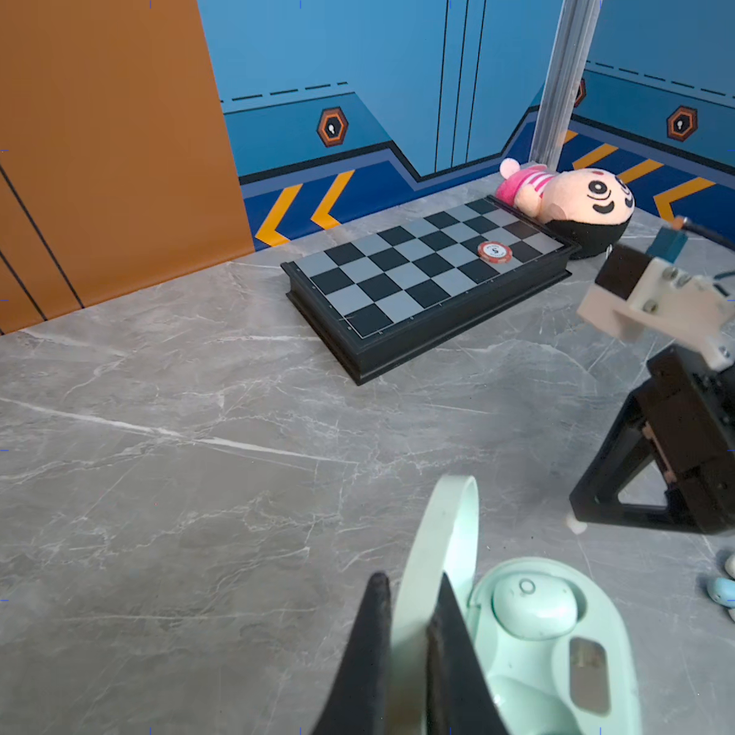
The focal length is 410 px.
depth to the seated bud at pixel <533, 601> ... 109 mm.
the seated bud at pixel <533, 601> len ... 22 mm.
